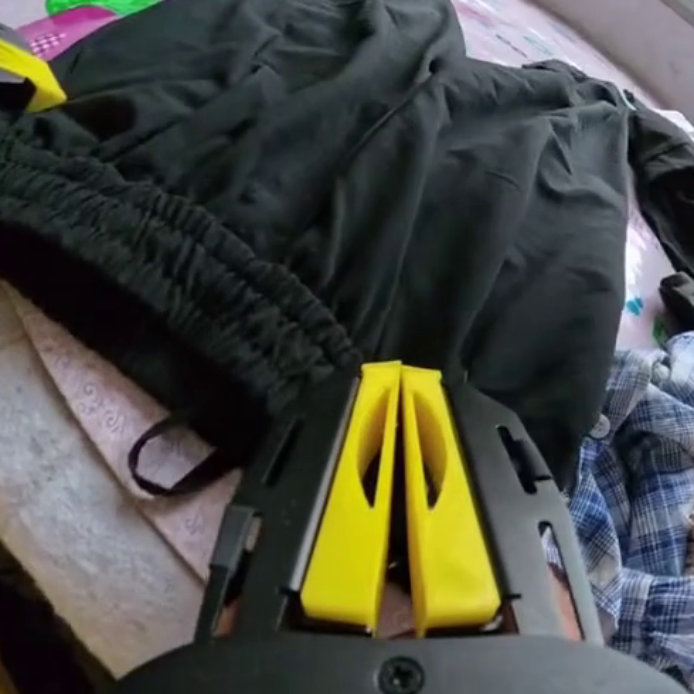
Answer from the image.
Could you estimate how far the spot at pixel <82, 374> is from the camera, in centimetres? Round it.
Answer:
16
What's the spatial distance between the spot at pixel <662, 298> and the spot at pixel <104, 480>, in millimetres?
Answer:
524
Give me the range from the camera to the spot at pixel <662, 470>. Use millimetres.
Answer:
198
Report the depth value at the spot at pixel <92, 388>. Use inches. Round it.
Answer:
6
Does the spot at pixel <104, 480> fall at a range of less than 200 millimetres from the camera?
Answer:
yes
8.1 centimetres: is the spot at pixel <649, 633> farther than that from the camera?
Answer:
yes
